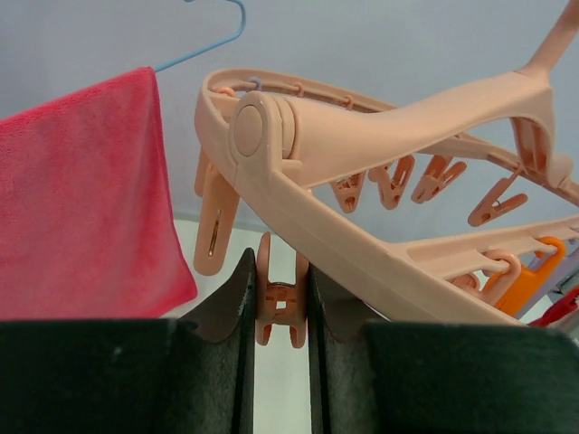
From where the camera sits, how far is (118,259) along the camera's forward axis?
1.206 ft

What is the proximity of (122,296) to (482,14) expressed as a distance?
55.7cm

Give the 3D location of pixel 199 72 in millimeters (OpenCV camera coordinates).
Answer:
(-124, -199, 481)

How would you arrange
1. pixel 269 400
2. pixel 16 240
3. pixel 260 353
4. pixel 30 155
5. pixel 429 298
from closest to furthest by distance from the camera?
pixel 429 298
pixel 30 155
pixel 16 240
pixel 269 400
pixel 260 353

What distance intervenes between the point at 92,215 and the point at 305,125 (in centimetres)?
26.9

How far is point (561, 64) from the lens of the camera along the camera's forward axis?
48.3 cm

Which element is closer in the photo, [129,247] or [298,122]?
[298,122]

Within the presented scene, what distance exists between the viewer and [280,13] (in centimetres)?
43.6

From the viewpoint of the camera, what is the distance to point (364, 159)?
12.4 cm

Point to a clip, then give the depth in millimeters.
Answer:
(279, 312), 122 millimeters

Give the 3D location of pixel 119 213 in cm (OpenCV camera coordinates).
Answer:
(-16.1, -0.5, 33.3)

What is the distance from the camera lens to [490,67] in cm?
48.3

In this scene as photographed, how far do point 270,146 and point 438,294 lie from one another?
0.059m

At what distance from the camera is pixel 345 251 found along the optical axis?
0.311 feet

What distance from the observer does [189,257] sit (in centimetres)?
56.4

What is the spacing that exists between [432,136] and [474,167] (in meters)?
0.519

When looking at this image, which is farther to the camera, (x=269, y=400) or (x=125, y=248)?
(x=269, y=400)

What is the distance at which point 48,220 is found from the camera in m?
0.279
